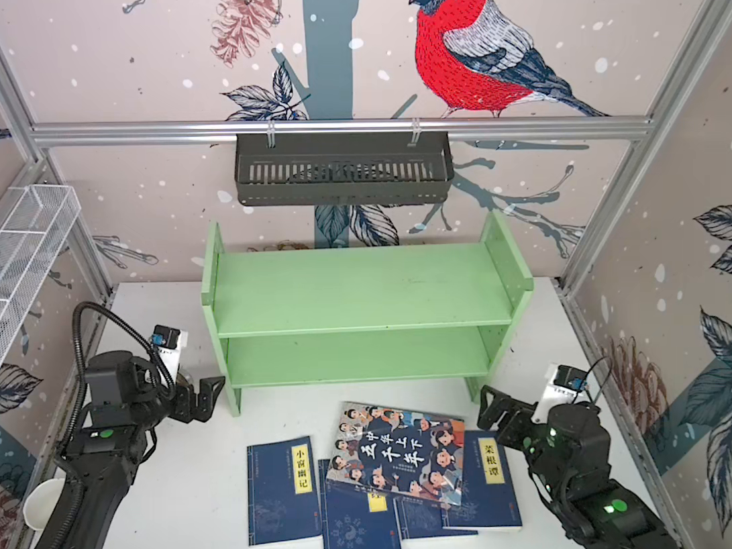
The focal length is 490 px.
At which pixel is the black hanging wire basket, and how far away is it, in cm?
(353, 168), 107.4 cm
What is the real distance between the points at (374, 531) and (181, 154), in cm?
82.1
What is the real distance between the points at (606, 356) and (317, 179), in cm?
77.5
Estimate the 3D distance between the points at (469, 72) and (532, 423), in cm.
63.4
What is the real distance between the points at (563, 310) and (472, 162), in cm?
43.7
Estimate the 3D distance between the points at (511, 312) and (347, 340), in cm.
30.4
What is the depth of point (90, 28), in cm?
83.6
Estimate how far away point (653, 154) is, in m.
0.96
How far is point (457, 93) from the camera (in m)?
0.92
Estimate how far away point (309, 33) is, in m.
0.85
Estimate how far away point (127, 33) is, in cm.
82.5
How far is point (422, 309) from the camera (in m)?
0.80
